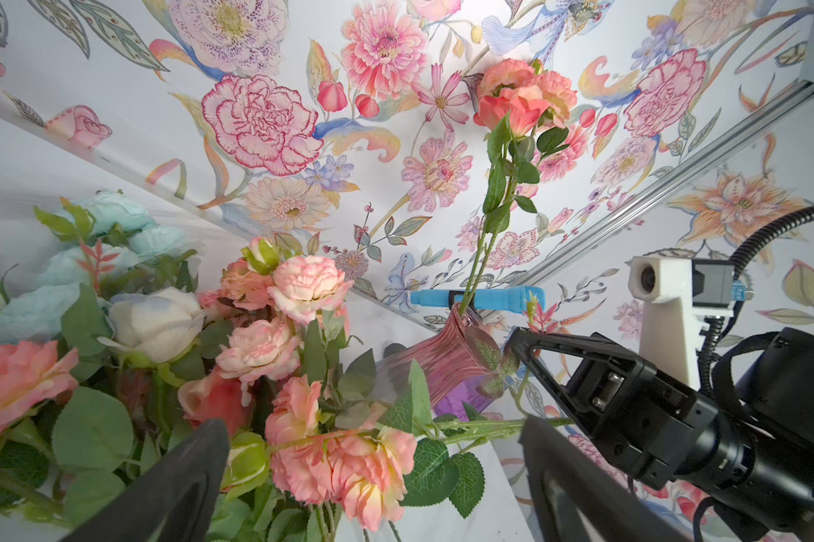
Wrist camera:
Compared with the fingertips, the coral rose at pixel column 312, row 287 sits off to the side by six centimetres to the left.
The left/right displacement of the ribbed pink vase at pixel column 447, row 362 relative to the tool tip is nine centimetres to the right.
The approach-axis offset between the TCP and the coral rose at pixel column 312, row 287 is seventeen centimetres.
The approach-axis offset between the TCP and the ribbed pink vase at pixel column 447, row 362 is twenty-two centimetres.
